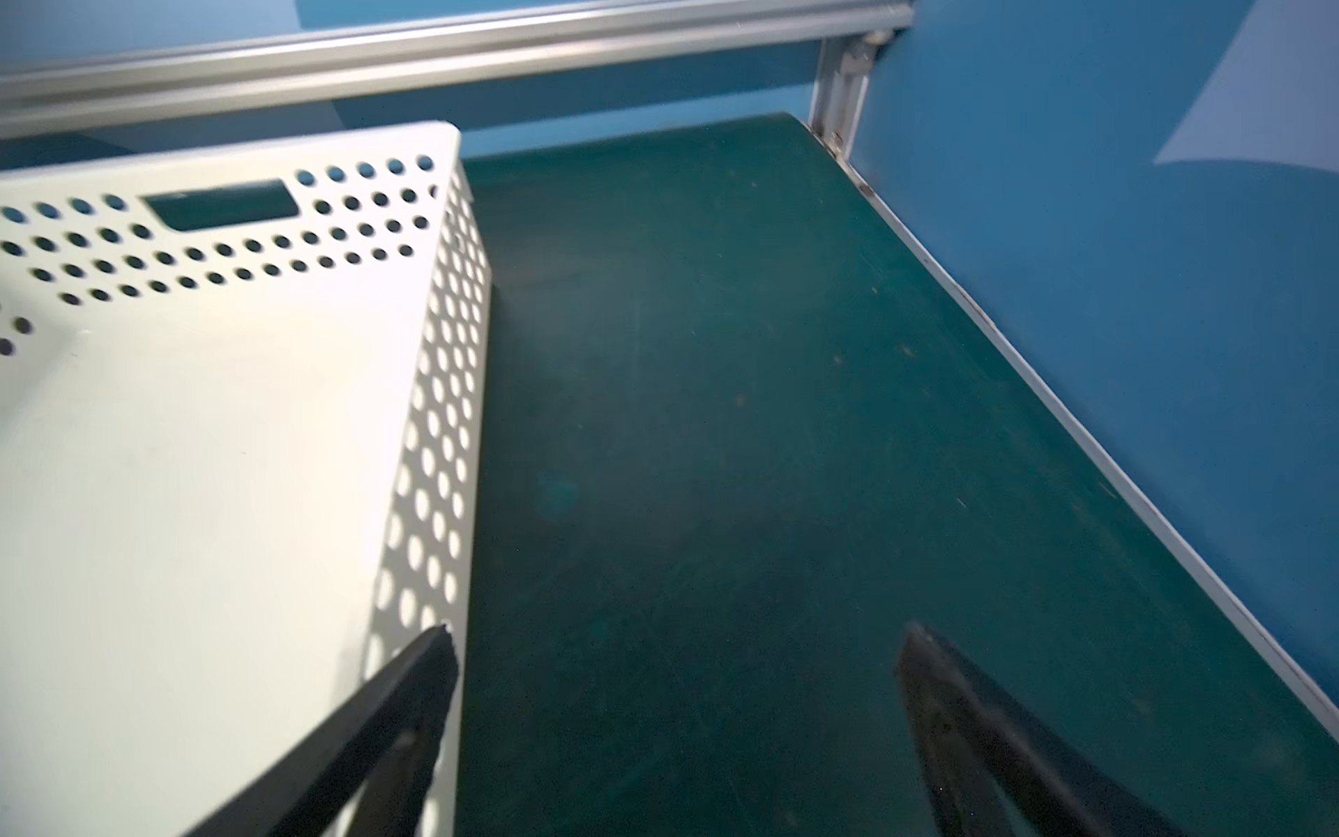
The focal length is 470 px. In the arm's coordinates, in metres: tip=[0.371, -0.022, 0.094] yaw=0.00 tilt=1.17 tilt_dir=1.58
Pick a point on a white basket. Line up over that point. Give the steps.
White basket: at (434, 434)
Spot straight below the gripper: (675, 724)
Offset right in the picture ≈ -0.083 m
Offset up in the picture ≈ 0.072 m
Picture right, in the arm's axes = (cos(yaw), sin(yaw)) = (cos(0.00), sin(0.00)) = (1.000, 0.000)
Picture up, in the arm's axes = (-sin(yaw), cos(yaw)) = (0.000, 1.000)
Move = offset right × picture right + offset up × picture up = -0.083 × (1.000, 0.000) + 0.072 × (0.000, 1.000) = (-0.083, 0.072) m
New position = tip + move = (0.371, -0.022) + (-0.083, 0.072) = (0.288, 0.050) m
Distance to move = √((-0.083)² + 0.072²) = 0.110 m
Lined up to begin with (within 0.02 m)? 0.110 ≥ 0.02, so no
